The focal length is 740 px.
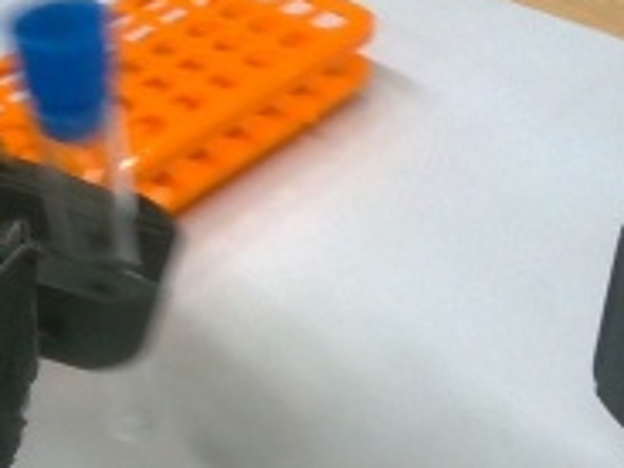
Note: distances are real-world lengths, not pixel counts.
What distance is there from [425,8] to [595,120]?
138 mm

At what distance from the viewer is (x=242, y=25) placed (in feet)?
1.197

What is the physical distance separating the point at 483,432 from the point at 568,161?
5.95 inches

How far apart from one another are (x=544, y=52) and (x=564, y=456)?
0.795ft

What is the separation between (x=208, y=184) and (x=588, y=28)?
24.1 cm

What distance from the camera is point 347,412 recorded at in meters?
0.263

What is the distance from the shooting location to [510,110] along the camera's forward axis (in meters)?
0.380

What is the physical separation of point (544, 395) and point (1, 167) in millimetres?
198

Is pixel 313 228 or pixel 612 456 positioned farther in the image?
pixel 313 228

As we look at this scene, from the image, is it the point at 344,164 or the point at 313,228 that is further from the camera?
the point at 344,164

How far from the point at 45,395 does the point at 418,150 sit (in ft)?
0.667

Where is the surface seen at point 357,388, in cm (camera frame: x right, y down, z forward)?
(1.6, 5.6, 27.0)

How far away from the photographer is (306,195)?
34.4 cm

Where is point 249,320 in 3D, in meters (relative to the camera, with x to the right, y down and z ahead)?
(-0.026, 0.035, 0.294)

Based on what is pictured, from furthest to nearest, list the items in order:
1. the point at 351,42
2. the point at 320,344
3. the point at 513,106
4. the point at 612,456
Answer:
the point at 513,106 → the point at 351,42 → the point at 320,344 → the point at 612,456

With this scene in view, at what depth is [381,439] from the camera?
25.6 cm

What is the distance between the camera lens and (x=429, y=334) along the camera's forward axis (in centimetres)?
28.6

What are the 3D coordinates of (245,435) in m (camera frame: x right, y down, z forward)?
(-0.024, 0.071, 0.258)

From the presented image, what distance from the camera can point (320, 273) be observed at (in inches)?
12.20

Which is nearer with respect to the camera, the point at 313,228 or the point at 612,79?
the point at 313,228

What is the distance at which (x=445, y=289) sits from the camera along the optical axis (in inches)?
11.84

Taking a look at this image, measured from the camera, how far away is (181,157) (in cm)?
31.1

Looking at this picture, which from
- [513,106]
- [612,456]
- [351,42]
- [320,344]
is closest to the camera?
[612,456]
